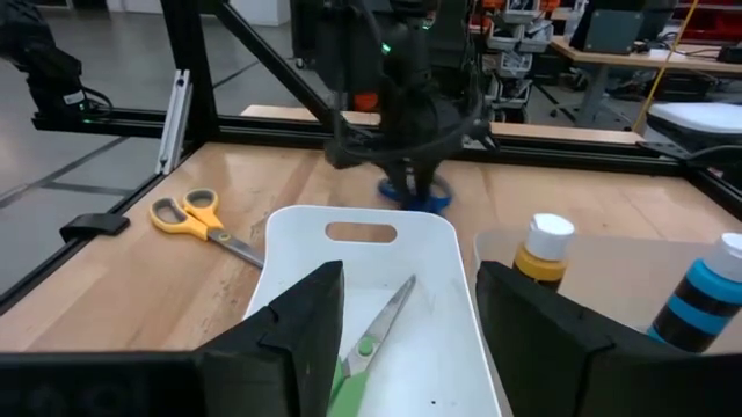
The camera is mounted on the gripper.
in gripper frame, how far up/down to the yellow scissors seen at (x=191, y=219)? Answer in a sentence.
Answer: You'd move 9.0 cm down.
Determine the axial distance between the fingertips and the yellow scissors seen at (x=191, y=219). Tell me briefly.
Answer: Close to 26.6 cm.
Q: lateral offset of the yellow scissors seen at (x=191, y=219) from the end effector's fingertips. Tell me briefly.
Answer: 20.1 cm to the left, more or less.
